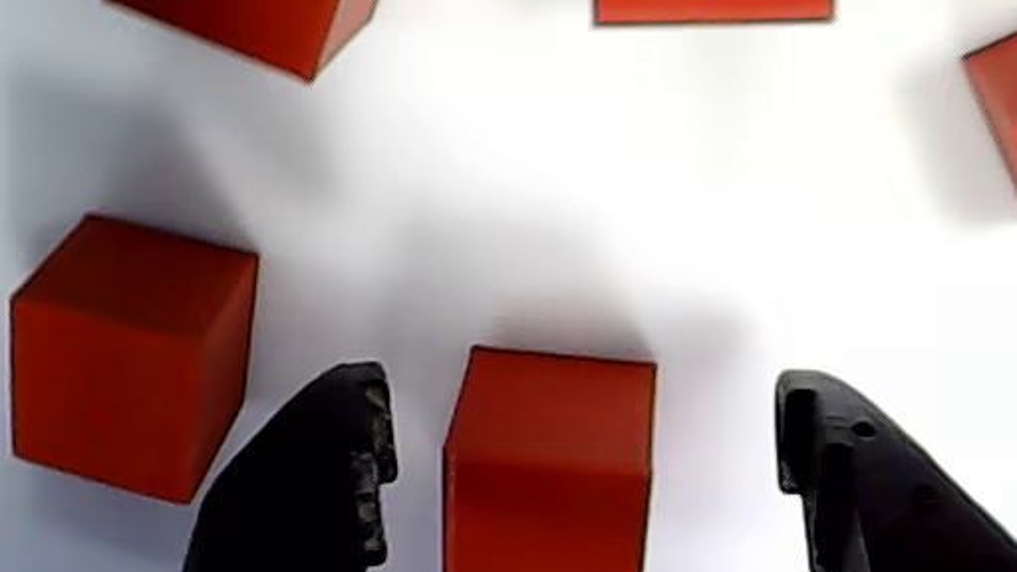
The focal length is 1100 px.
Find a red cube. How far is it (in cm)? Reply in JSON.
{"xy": [549, 471], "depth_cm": 10.0}
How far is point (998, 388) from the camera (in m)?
0.117
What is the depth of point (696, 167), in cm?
11.1
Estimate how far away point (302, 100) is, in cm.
11.1
